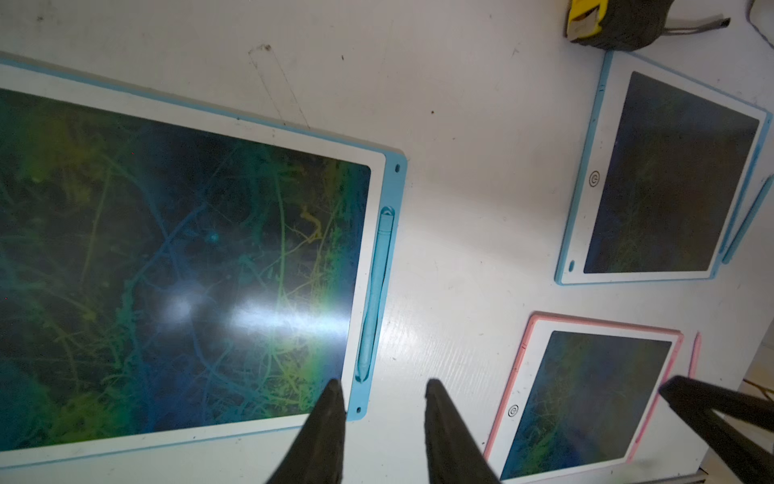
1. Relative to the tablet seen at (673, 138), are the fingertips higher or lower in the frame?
lower
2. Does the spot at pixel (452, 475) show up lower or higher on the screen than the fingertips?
lower
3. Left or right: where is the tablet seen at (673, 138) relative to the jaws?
right
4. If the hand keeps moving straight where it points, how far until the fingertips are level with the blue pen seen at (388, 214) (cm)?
about 11.4cm
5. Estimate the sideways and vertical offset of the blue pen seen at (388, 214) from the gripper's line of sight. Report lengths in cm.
right by 0.2cm and up by 1.8cm
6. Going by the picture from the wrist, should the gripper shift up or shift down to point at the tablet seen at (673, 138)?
up
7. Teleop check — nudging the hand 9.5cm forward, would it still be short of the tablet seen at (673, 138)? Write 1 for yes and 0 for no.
1
